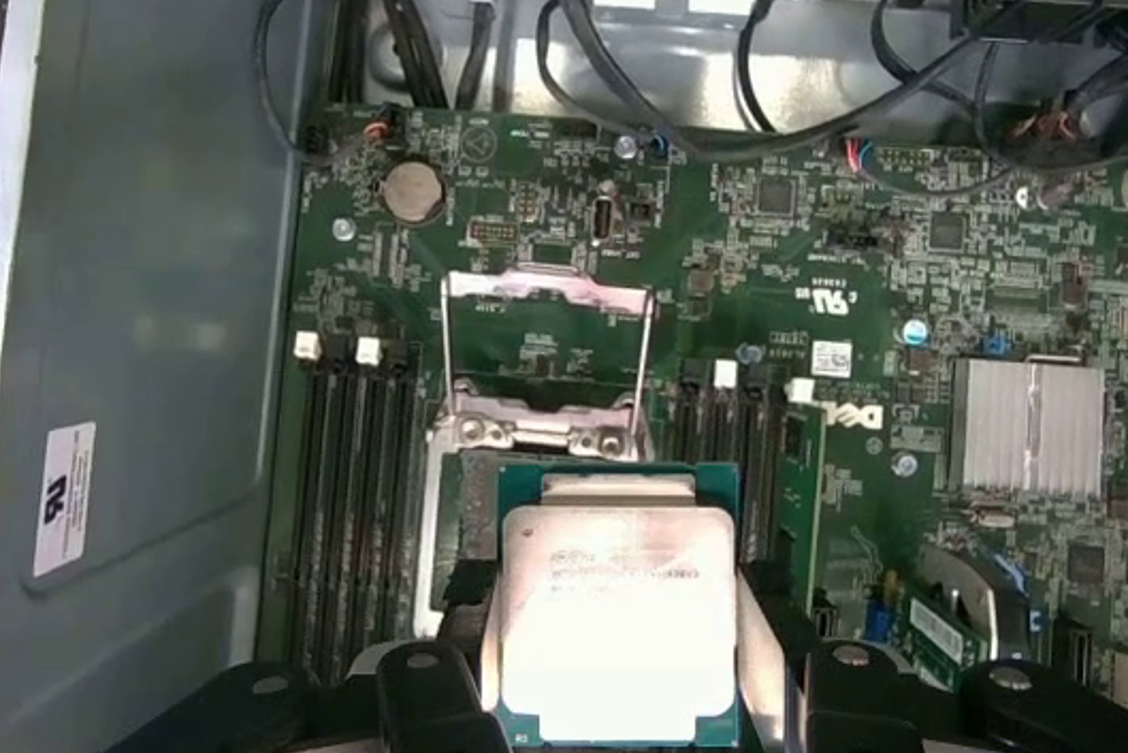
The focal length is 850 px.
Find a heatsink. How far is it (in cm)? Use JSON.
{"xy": [1030, 427], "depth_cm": 26.8}
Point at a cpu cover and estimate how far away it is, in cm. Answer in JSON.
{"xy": [589, 293], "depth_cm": 28.5}
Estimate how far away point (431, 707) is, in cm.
9.9
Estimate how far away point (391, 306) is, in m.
0.289
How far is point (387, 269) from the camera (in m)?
0.289
